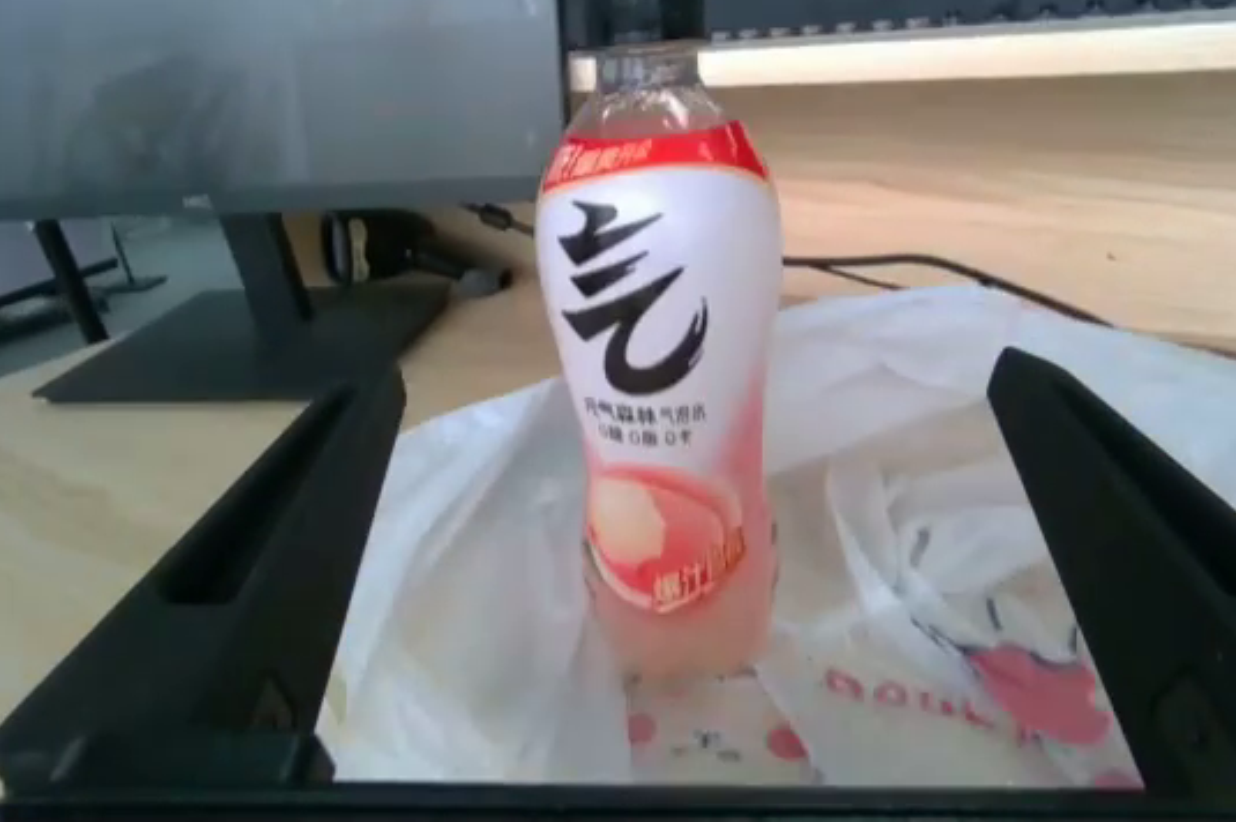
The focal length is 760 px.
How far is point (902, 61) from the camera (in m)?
0.363
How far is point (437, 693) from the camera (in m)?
0.209
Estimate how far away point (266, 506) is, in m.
0.087
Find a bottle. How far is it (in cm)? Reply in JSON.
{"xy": [659, 208], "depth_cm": 17.9}
